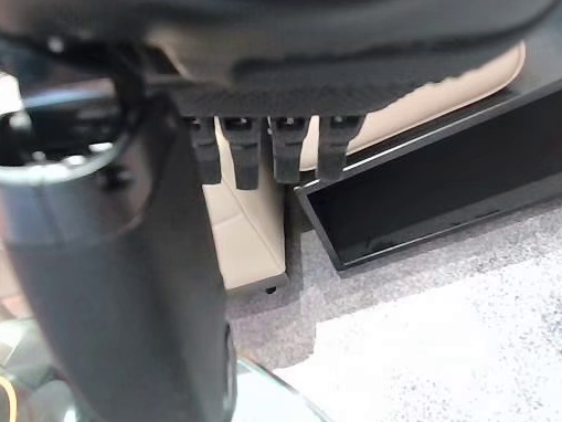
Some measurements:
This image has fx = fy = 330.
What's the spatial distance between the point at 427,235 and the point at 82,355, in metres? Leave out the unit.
0.573

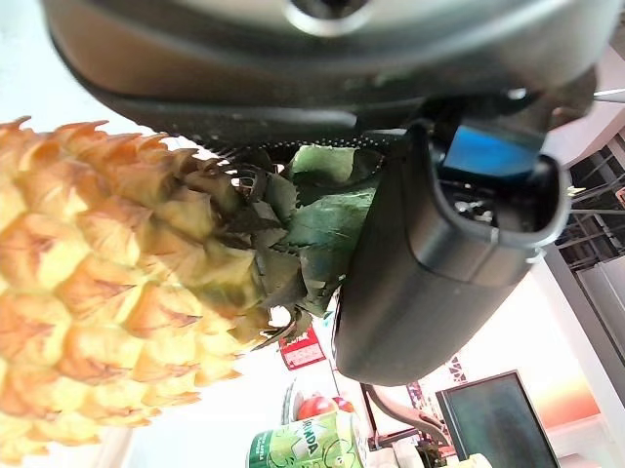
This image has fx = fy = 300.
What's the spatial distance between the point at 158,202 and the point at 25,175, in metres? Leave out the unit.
0.026

